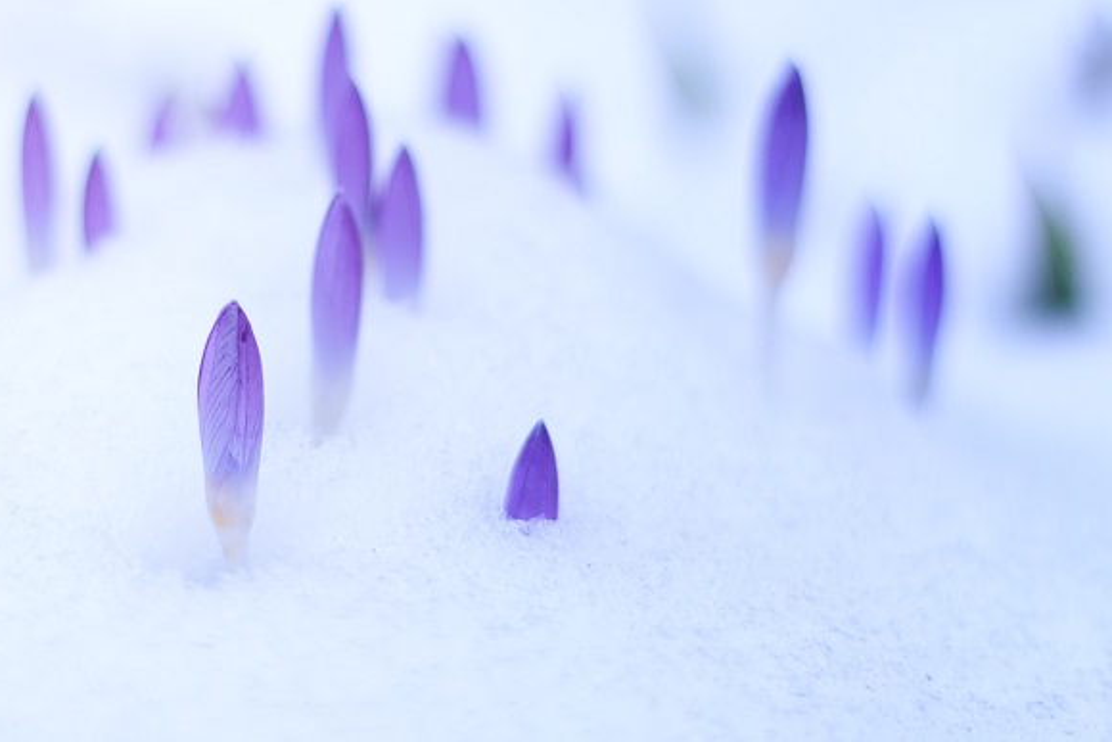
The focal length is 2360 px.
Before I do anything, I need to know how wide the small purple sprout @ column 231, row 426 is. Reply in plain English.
That'd be about 1.1 centimeters.
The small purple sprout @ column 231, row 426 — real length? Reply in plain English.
About 4.6 centimeters.
